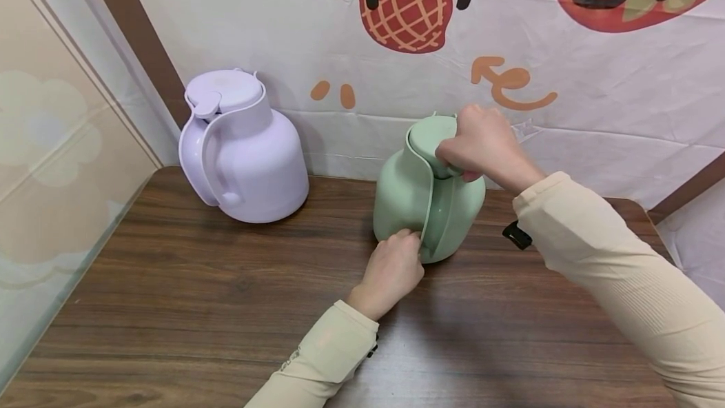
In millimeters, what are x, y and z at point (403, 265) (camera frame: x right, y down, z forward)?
(44, 74, 351)

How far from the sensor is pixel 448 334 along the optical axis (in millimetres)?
484

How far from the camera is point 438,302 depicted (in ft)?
1.688

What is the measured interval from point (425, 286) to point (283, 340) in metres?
0.231

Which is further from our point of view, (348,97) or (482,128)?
(348,97)

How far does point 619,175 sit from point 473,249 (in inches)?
14.23

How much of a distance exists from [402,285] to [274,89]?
384 mm

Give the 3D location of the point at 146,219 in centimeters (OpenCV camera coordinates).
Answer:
(-37.3, 3.0, 61.4)

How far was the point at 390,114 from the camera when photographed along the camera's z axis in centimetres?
55.1

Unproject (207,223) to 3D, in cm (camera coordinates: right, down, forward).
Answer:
(-26.8, 3.9, 60.7)

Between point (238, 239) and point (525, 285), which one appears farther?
point (238, 239)

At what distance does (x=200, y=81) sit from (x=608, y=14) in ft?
1.703

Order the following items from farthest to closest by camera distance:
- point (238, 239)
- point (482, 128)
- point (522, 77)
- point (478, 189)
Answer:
point (238, 239), point (522, 77), point (478, 189), point (482, 128)

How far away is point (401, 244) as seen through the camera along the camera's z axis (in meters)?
0.372

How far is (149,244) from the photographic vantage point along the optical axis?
0.580 m

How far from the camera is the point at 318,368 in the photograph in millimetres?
297

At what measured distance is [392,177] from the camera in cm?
44.2

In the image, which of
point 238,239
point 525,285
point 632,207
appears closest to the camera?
point 525,285

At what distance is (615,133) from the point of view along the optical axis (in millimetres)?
550

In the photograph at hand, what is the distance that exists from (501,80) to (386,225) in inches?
11.67

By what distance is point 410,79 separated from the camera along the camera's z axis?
0.495m

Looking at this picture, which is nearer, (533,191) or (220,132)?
(533,191)

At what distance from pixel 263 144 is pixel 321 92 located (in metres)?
0.134
